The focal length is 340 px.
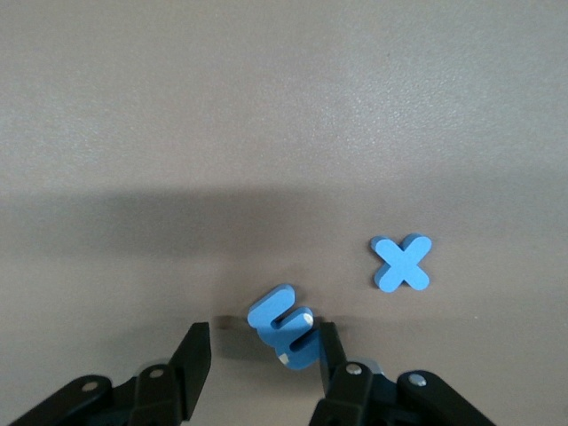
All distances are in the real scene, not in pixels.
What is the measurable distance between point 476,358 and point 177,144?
0.170 metres

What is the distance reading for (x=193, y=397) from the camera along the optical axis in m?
0.129

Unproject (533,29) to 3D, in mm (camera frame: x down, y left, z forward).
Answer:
(-76, -102, 141)

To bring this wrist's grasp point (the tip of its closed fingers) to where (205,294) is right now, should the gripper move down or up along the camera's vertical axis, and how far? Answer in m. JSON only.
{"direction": "up", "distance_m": 0.023}

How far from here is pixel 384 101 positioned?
14.6 centimetres

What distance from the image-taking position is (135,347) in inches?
6.46

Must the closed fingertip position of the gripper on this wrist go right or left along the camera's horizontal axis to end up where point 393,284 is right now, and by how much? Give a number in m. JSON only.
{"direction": "right", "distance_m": 0.058}

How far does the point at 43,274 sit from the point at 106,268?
0.031 m

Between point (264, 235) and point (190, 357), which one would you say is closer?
point (190, 357)

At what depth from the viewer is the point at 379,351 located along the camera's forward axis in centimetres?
16.2

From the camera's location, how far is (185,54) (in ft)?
0.474

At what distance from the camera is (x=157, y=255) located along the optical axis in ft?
0.516

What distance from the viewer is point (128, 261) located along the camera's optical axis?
0.158 meters

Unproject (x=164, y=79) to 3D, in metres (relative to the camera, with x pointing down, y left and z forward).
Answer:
(-0.058, 0.052, 0.146)

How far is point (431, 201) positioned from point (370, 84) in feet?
0.189

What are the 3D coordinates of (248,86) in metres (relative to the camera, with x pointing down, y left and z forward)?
(-0.054, 0.016, 0.146)

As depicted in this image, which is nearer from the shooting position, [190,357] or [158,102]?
[190,357]

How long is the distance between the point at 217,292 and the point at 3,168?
0.111 metres

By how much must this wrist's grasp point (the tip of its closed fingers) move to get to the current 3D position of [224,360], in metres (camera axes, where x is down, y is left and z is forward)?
(0.010, 0.018, 0.000)

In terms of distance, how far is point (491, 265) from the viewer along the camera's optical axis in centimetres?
15.5

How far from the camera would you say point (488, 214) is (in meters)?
0.152

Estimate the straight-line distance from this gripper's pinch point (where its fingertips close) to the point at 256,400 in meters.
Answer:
0.032

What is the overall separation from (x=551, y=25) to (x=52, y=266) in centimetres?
24.2
